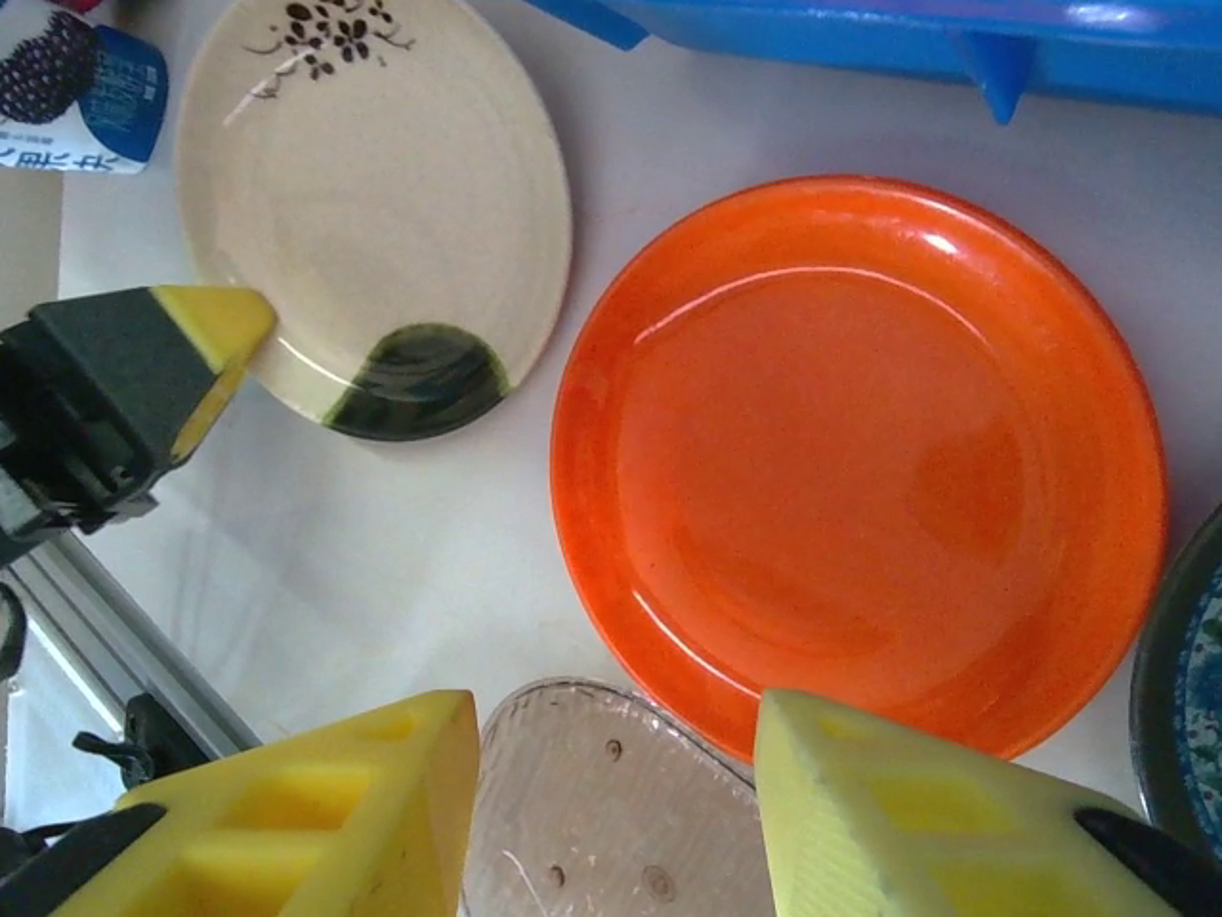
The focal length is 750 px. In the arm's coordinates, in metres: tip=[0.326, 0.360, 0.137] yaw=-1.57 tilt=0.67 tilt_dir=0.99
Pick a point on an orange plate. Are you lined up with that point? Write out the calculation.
Orange plate: at (860, 461)
Where the gripper would land if lowered vertically: (865, 551)
Gap right in the image: about -0.003 m
Gap up in the image: about 0.023 m
Image right, in the arm's axes = (cos(yaw), sin(yaw)) = (cos(-1.57), sin(-1.57)) = (0.001, -1.000)
Image up, in the arm's axes = (-sin(yaw), cos(yaw)) = (1.000, 0.001)
Move = gap right * image right + gap up * image up = -0.003 * (0.001, -1.000) + 0.023 * (1.000, 0.001) = (0.023, 0.003) m
New position = tip + move = (0.326, 0.360) + (0.023, 0.003) = (0.349, 0.363) m
Length of the move = sqrt(0.023^2 + 0.003^2) = 0.023 m
Lined up (within 0.02 m)? 0.023 >= 0.02, so no
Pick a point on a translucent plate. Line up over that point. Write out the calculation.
Translucent plate: at (594, 812)
Where the gripper would land if lowered vertically: (865, 551)
Gap right in the image: about -0.086 m
Gap up in the image: about -0.102 m
Image right, in the arm's axes = (cos(yaw), sin(yaw)) = (cos(-1.57), sin(-1.57)) = (0.001, -1.000)
Image up, in the arm's axes = (-sin(yaw), cos(yaw)) = (1.000, 0.001)
Move = gap right * image right + gap up * image up = -0.086 * (0.001, -1.000) + (-0.102) * (1.000, 0.001) = (-0.102, 0.086) m
New position = tip + move = (0.326, 0.360) + (-0.102, 0.086) = (0.224, 0.446) m
Length of the move = sqrt((-0.102)^2 + 0.086^2) = 0.133 m
Lined up before moving (within 0.02 m)? 0.133 >= 0.02, so no
